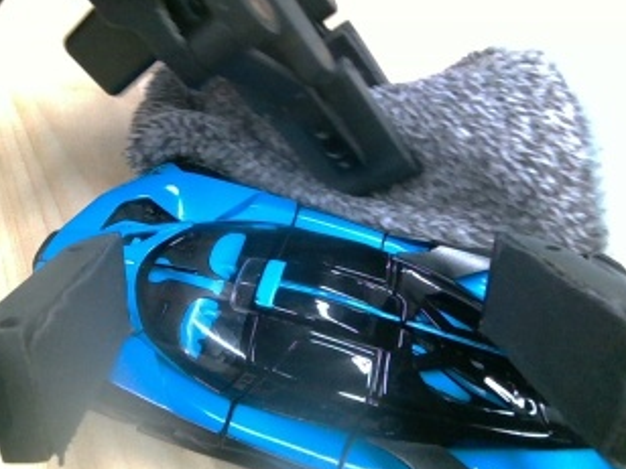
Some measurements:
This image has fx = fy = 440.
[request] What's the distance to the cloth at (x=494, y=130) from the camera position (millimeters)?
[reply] 112 millimeters
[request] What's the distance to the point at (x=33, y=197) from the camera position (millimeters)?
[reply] 136 millimeters
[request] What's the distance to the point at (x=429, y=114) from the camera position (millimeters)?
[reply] 116 millimeters
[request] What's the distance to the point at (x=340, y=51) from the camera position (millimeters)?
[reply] 122 millimeters
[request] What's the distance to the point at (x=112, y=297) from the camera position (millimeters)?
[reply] 77 millimeters
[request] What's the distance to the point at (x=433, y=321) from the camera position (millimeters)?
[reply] 99 millimeters
